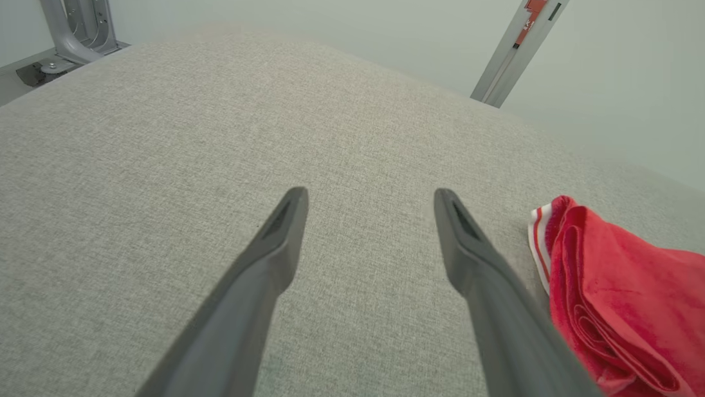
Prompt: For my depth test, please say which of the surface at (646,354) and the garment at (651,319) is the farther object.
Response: garment at (651,319)

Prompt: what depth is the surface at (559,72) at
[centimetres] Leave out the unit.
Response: 65.8

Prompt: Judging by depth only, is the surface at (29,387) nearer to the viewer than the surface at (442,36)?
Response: Yes

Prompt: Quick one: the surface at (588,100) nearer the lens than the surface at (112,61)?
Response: No

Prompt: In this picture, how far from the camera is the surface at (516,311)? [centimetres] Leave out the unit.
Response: 6.4

